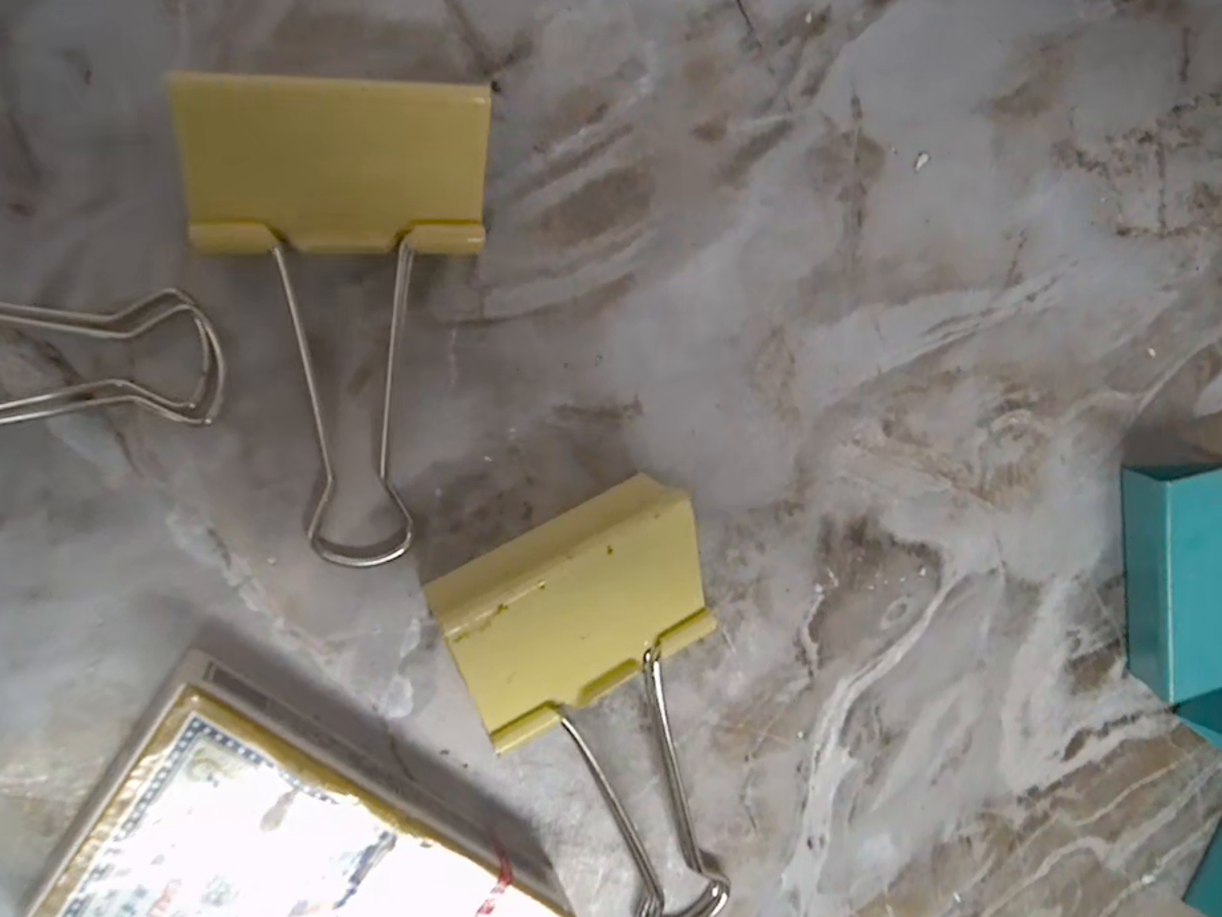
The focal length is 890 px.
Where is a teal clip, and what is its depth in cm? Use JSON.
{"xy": [1198, 513], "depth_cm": 20.1}
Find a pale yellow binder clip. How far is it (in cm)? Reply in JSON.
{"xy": [569, 613], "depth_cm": 16.7}
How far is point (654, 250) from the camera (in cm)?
17.7
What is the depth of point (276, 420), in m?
0.165
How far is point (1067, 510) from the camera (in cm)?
21.5
